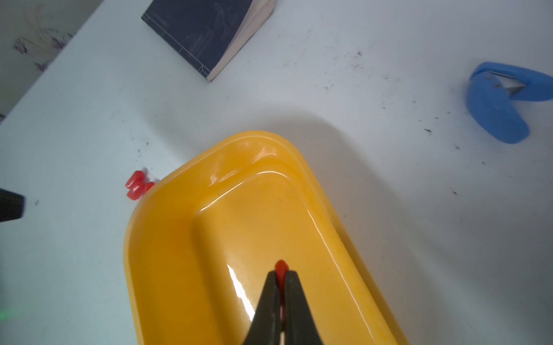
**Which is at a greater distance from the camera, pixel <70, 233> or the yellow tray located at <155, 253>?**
pixel <70, 233>

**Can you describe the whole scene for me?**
A dark gripper holding something small and red is over a yellow, round-cornered tray on a whitish surface. A small red object lies beside the tray, a dark book-like object is near the top, and a blue clamp-like item is on the right. The surface has some small specks on it.

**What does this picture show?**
A yellow tray on a pale tabletop, seen from above a dark gripper, with a few other objects scattered around it.

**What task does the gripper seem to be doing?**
Apparently placing or picking up a small red object at the yellow tray.

